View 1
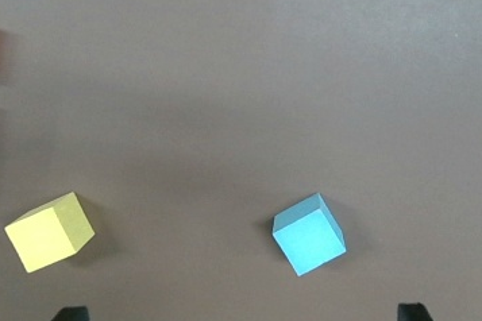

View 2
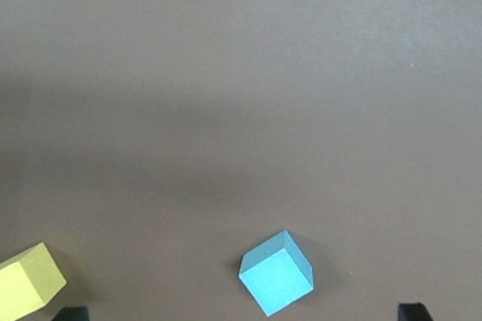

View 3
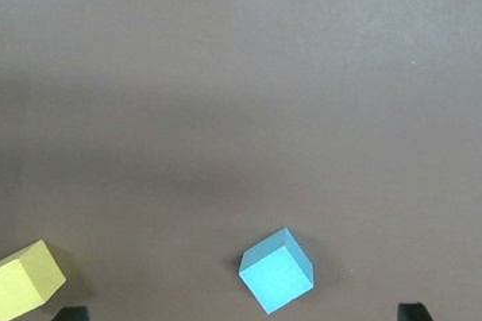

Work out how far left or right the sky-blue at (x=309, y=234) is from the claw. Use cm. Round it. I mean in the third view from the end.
right 5 cm
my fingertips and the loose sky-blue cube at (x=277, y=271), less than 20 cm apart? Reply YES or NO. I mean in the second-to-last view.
NO
